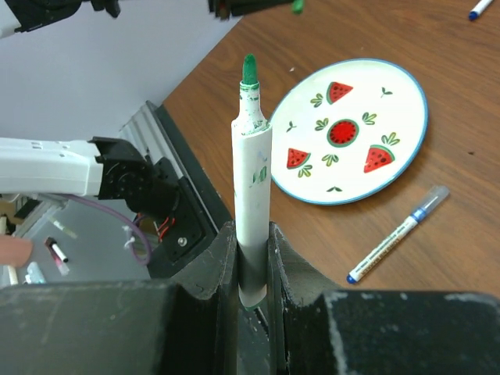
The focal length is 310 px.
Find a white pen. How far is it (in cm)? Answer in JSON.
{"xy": [438, 193], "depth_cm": 30.8}
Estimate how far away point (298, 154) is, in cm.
41.4
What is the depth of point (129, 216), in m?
0.569
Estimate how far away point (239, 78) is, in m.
0.556
